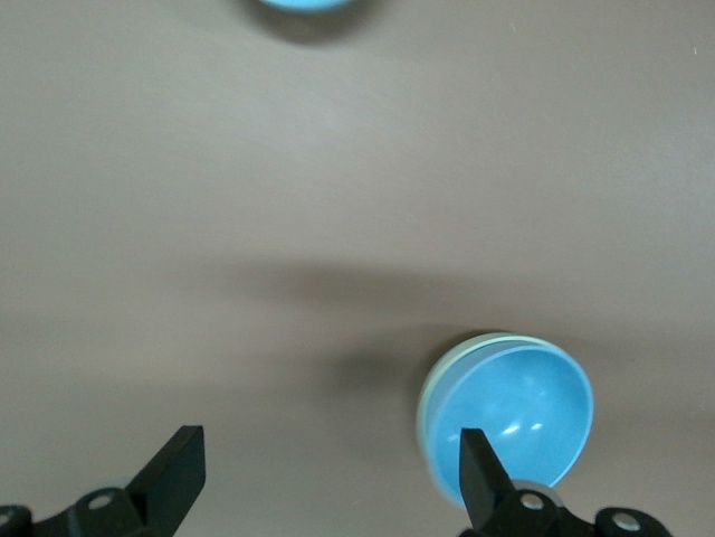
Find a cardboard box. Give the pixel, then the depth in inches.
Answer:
There isn't a cardboard box in this view.
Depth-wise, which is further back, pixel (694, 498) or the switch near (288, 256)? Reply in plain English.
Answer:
This photo doesn't show any switch.
Where in the image can you see a blue bowl?
Answer:
(515, 417)
